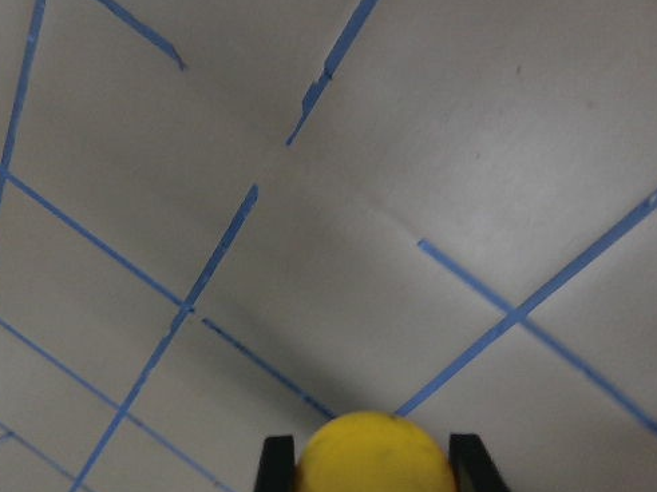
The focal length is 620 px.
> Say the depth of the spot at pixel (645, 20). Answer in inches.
Roughly 14.9 inches.
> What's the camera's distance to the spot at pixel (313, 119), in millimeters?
It's about 492 millimeters away.
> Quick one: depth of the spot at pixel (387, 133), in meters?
Estimated at 0.476 meters.
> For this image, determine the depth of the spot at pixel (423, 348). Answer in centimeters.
Around 57.3 centimeters.
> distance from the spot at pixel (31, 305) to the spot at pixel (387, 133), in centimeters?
Estimated: 52.2 centimeters.
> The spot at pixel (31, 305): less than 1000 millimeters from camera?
yes
